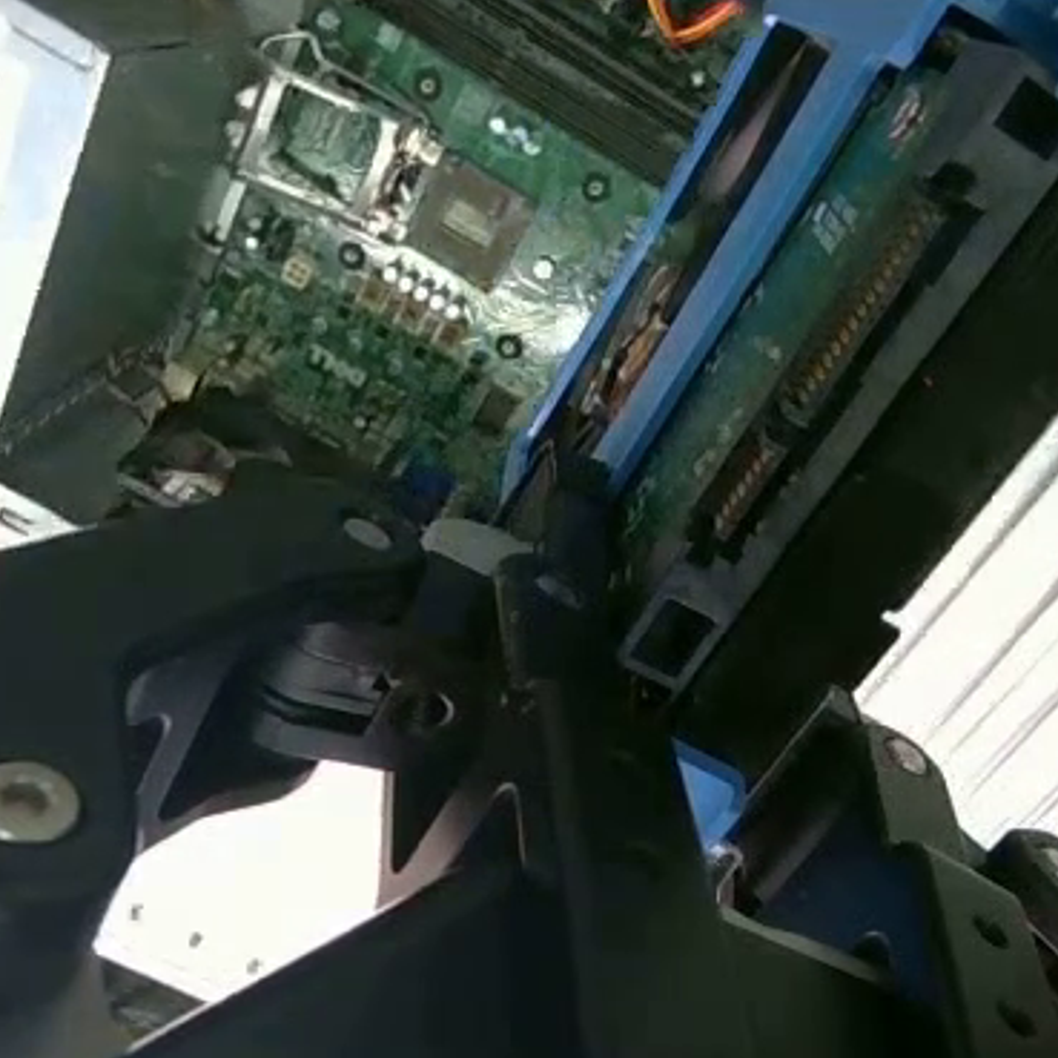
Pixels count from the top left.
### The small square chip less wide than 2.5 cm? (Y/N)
N

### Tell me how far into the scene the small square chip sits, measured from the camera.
That's 46.1 cm.

